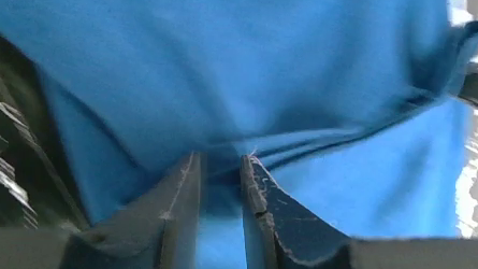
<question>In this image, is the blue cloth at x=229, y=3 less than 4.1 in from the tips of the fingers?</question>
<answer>Yes.</answer>
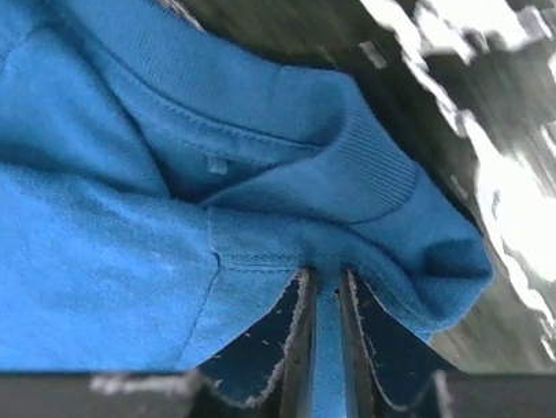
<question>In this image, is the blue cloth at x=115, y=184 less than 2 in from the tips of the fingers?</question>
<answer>No.</answer>
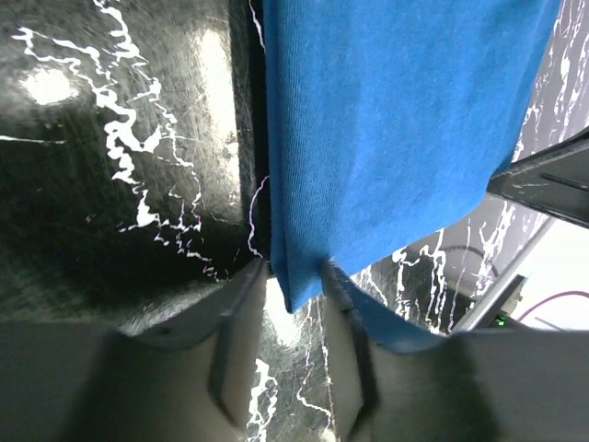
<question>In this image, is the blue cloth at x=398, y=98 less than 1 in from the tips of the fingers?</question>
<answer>No.</answer>
